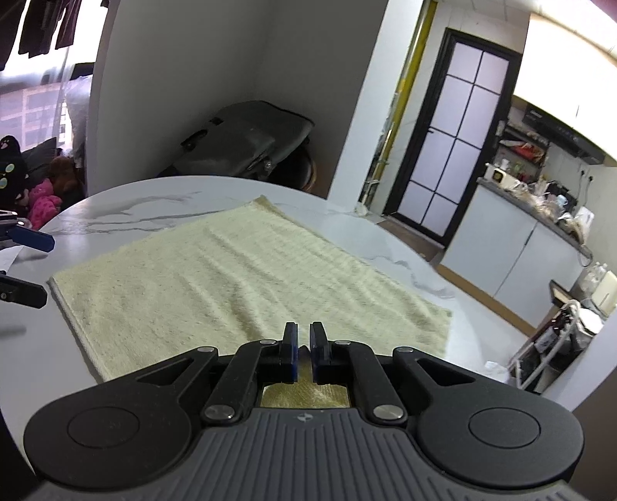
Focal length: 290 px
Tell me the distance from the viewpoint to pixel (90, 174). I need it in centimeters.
~78.4 cm.
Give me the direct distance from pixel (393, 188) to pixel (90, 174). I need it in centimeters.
~240.4 cm.
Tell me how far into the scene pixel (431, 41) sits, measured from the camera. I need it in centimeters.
~180.4 cm.
